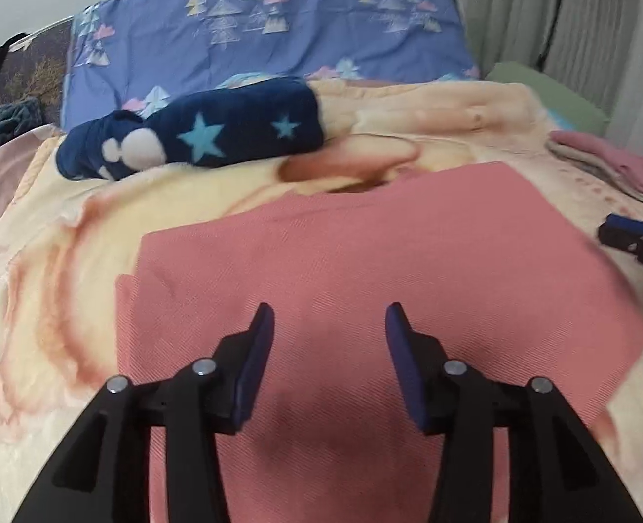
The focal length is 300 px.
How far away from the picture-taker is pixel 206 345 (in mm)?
169

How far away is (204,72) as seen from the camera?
722mm

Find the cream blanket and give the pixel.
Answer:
(42, 295)

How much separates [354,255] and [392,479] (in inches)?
6.00

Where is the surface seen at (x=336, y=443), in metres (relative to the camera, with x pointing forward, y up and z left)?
(0.126, -0.088, -0.007)

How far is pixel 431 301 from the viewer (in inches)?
7.60

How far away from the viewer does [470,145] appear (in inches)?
15.00

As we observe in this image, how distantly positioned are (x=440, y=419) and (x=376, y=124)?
0.481m

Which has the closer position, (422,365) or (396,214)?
(422,365)

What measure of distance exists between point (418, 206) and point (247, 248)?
0.500 feet

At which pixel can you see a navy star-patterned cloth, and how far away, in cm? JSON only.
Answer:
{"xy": [194, 137], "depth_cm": 29.4}

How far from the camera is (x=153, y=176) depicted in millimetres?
281

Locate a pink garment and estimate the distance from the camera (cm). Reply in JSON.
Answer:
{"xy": [352, 255], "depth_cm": 21.9}

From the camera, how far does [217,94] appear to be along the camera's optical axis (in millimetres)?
296

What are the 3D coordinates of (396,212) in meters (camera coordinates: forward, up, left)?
(0.252, 0.041, -0.064)

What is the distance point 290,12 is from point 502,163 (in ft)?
2.807

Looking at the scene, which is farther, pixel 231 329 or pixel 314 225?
pixel 314 225

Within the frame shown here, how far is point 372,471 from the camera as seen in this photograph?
117 millimetres

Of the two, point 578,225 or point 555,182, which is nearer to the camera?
point 578,225

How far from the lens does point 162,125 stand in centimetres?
28.5
